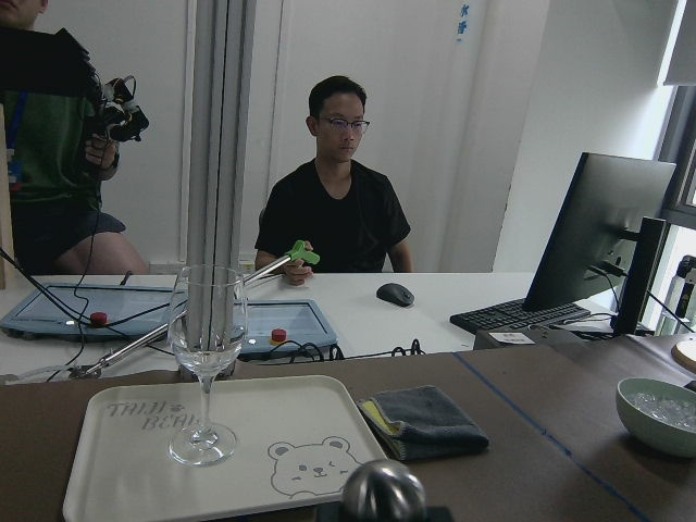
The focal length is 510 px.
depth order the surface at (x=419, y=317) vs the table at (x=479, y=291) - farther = table at (x=479, y=291)
